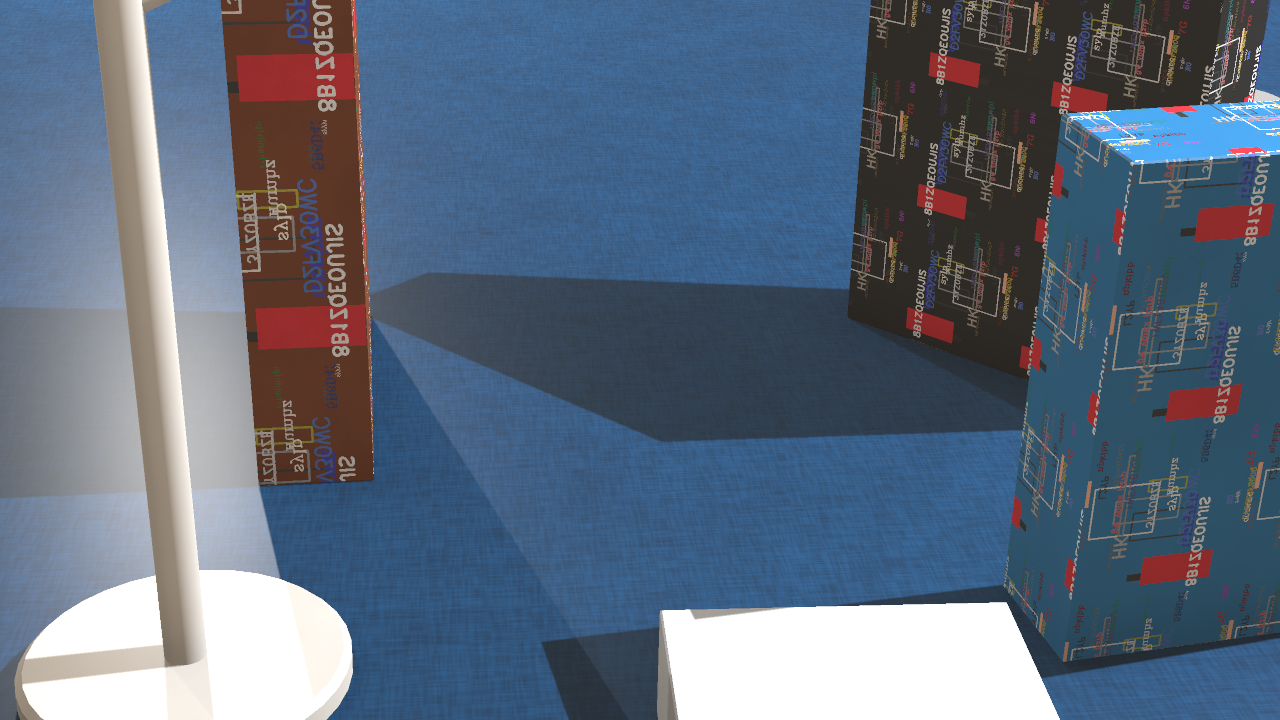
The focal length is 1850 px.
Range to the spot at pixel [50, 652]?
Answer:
28.6 inches
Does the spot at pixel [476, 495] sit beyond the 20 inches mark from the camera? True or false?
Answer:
true
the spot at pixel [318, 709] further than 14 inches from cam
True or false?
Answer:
true
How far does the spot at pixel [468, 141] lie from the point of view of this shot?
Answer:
52.6 inches
